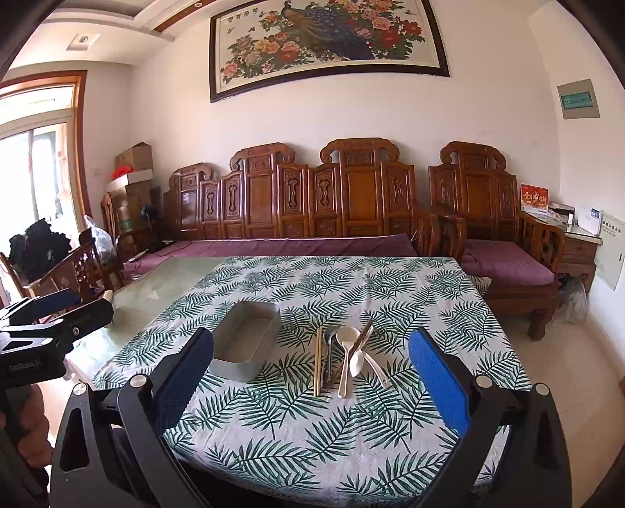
Roughly how far is point 259,410 from point 219,69 in the actual scene? I need it in m. Number only.
=> 2.20
Range to point 288,254? I need it in m. Number only.
=> 1.34
What's the distance from my viewpoint to point 438,167? I need it in m. Number only.
=> 1.31
